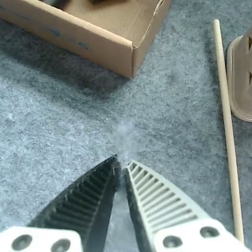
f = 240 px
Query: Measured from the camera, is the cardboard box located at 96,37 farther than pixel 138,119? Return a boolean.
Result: False
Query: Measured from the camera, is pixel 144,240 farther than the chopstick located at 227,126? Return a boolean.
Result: False
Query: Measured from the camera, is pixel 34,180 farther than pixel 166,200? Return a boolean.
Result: True
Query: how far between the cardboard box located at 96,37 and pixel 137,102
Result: 6.1 centimeters
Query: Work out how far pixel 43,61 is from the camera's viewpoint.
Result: 19.6 centimeters
